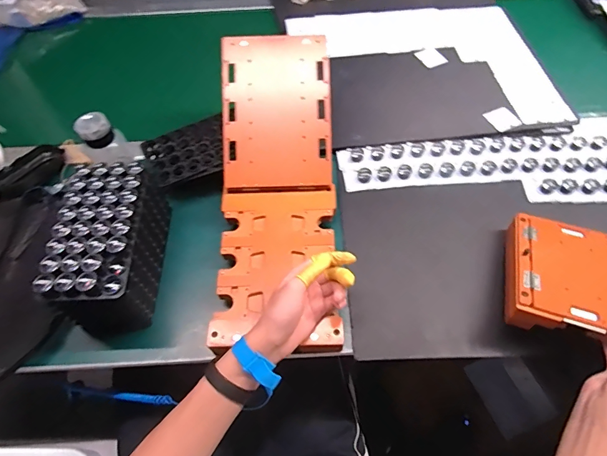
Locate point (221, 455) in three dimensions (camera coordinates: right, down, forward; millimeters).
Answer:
(-127, 350, 610)

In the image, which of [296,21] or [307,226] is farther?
[296,21]

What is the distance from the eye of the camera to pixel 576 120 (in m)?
0.686

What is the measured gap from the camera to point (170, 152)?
619 millimetres

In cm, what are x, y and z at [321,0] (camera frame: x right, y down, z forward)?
(4.1, -51.7, 90.0)

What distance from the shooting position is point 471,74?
760mm

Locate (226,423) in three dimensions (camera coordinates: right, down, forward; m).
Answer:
(-0.086, 0.219, 0.444)

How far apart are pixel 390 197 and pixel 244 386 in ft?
1.189

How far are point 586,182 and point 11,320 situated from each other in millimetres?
857

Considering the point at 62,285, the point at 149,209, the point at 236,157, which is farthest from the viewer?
the point at 236,157

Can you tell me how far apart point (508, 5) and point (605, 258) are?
675 millimetres

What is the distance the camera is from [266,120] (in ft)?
1.962

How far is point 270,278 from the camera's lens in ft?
1.755

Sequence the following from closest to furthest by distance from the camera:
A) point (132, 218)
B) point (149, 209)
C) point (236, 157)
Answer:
point (132, 218) < point (149, 209) < point (236, 157)

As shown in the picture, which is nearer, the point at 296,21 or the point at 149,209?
the point at 149,209

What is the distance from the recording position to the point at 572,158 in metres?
0.645

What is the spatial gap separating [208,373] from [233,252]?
0.170 meters

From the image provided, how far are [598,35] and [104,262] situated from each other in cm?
99.8

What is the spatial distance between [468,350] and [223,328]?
0.314 m

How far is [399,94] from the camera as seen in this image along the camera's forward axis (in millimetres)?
742

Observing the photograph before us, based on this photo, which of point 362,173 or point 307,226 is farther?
point 362,173

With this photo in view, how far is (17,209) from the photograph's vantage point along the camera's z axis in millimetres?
603

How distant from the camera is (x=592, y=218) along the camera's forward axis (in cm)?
59.7
